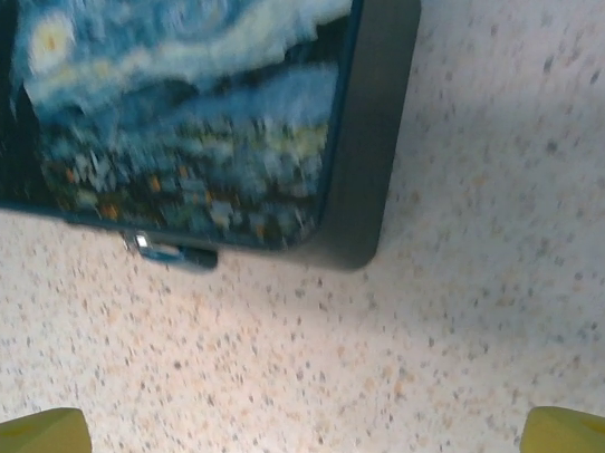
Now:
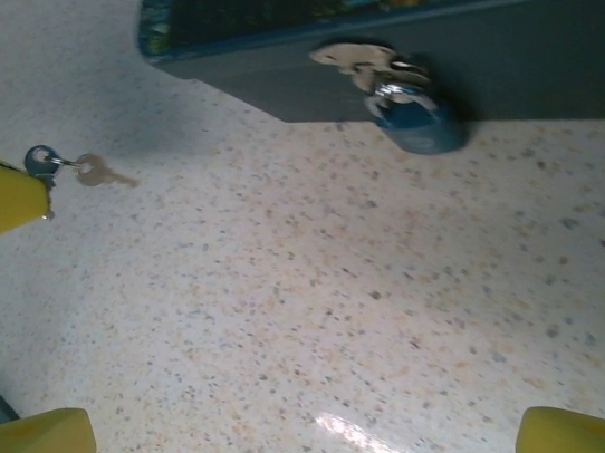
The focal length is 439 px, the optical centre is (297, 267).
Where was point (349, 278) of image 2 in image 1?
[156, 353]
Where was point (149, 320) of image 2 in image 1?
out of view
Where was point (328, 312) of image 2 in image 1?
[142, 386]
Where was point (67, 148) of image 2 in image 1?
out of view
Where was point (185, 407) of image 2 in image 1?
out of view
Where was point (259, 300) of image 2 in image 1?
[82, 384]
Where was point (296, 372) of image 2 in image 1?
[120, 444]
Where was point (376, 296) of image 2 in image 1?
[178, 366]
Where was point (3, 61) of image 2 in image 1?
out of view
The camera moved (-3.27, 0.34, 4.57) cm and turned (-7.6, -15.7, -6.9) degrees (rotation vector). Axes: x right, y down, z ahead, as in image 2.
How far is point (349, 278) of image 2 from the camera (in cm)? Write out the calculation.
In image 1: (156, 353)
Lens distortion: small
Corrected for the turn = (156, 353) rotated by (7.6, 15.7, 6.9) degrees = (277, 281)
Disparity in x = 277 − 349 = -72 px
Pixels from centre = 277 − 297 = -20 px
Depth = (focal length × move right − pixels from centre × move ahead) / disparity = (439 × (-3.27) − (-20) × 4.57) / (-72) = (-1435.53 − (-91.4)) / (-72) = -1344.13 / (-72) = 18.7 cm
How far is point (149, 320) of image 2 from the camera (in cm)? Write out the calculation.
In image 1: out of view, so can't triangulate
Depth ≈ 26.4 cm
